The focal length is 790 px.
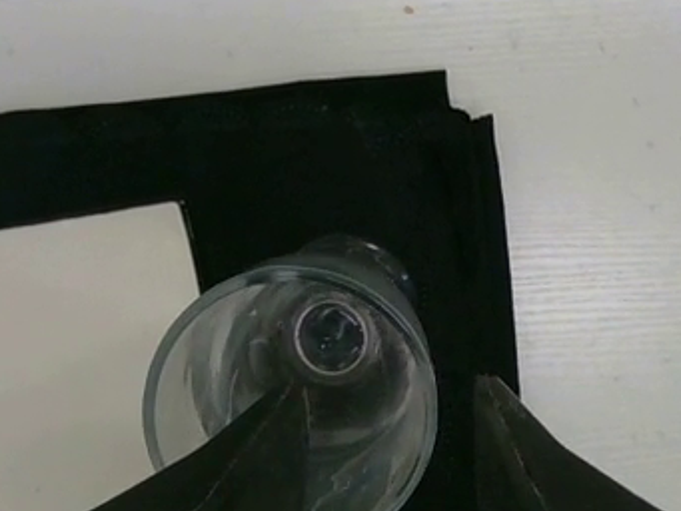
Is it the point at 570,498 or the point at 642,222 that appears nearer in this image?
the point at 570,498

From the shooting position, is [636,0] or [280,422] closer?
[280,422]

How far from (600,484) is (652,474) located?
12.04 inches

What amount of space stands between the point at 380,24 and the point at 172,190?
0.128m

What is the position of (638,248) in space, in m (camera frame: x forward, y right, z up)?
(0.377, 0.146, 0.004)

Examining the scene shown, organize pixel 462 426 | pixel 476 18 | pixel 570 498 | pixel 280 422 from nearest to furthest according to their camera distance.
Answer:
pixel 570 498 < pixel 280 422 < pixel 462 426 < pixel 476 18

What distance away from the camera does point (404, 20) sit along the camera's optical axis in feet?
1.276

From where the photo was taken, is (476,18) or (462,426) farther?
(476,18)

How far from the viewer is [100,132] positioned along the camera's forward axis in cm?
37.7

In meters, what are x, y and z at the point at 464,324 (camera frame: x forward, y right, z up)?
(0.365, 0.058, -0.032)

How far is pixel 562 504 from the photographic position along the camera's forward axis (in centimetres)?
8.3

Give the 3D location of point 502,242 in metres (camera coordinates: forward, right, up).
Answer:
(0.371, 0.077, 0.006)

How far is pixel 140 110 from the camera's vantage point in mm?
379

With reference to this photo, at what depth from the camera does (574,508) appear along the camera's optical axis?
0.269ft

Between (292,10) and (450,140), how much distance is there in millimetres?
100

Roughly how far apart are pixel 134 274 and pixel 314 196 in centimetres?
8.7

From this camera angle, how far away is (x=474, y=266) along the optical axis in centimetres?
36.8

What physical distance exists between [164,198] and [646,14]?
252mm

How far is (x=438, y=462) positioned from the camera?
0.356 m

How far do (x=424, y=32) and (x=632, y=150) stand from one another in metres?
0.118

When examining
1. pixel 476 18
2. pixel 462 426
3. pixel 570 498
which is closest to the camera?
pixel 570 498

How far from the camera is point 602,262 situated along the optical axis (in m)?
0.376

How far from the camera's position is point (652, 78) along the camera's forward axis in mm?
387
